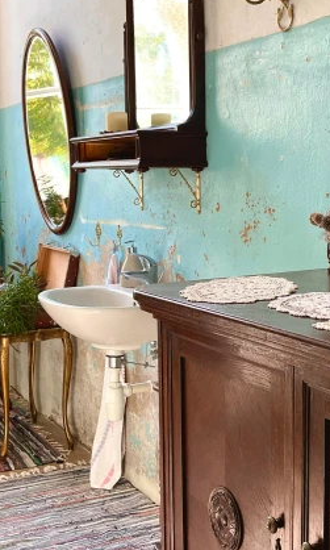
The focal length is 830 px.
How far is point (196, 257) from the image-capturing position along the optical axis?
10.4ft

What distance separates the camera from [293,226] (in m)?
2.55

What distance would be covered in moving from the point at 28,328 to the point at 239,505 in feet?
9.19

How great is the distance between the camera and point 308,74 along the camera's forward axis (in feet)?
7.94

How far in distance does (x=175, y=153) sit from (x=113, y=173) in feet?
3.07

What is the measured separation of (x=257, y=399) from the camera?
167 cm

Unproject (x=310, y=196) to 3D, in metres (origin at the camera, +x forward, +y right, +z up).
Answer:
(2.46, 0.44, 0.23)

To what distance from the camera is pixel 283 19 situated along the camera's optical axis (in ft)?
8.23

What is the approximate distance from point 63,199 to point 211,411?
9.37 feet

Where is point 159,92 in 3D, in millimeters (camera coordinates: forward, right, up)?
(3283, -20, 718)

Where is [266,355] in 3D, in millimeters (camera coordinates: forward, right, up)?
(1597, 197, -157)

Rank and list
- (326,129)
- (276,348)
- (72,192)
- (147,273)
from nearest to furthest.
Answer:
(276,348) → (326,129) → (147,273) → (72,192)

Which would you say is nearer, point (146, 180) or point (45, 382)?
point (146, 180)

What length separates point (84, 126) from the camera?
427cm

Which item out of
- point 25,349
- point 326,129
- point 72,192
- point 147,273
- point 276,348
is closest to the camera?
point 276,348

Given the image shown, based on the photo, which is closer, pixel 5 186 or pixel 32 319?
pixel 32 319

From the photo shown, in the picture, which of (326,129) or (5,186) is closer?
(326,129)

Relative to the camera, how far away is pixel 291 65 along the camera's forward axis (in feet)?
8.19

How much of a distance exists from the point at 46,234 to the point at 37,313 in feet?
2.21

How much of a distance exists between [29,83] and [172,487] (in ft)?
11.1

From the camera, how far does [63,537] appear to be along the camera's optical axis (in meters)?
3.41

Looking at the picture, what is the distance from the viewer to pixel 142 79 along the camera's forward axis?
11.3 ft

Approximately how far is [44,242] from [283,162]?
267cm
